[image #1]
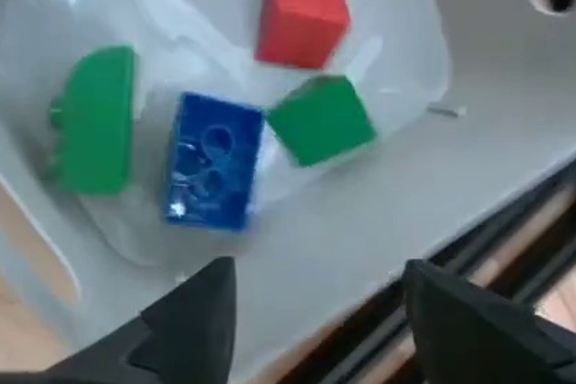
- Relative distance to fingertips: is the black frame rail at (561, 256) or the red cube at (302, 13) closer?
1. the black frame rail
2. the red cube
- 2.
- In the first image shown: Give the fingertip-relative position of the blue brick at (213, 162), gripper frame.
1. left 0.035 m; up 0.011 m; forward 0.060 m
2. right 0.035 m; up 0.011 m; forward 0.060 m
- 1.
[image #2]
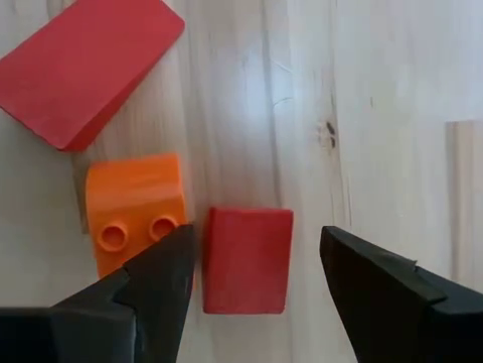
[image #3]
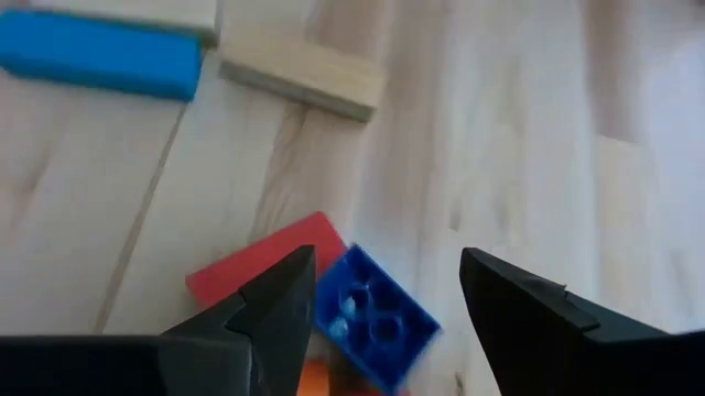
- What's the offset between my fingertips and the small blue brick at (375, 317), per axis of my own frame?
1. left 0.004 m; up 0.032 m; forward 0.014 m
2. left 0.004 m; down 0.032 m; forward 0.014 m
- 2.
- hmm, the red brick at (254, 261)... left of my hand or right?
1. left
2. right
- 1.
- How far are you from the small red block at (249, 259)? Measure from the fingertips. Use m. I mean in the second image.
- 0.008 m.
